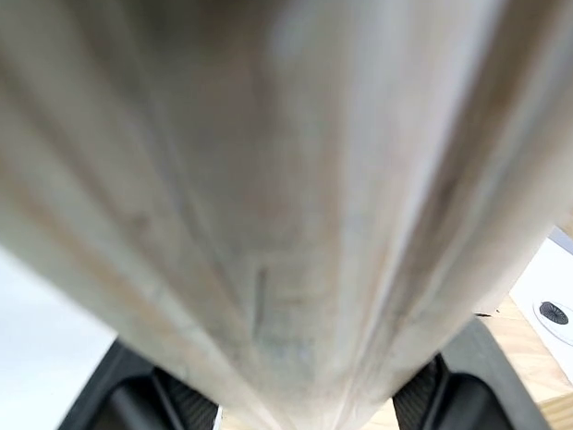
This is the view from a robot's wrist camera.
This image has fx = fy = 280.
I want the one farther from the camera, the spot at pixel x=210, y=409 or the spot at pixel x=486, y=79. the spot at pixel x=210, y=409
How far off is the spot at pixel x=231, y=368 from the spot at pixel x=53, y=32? 6.4cm
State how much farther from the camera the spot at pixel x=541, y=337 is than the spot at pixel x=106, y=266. 17.1cm
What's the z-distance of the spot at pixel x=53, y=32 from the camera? 4.0cm
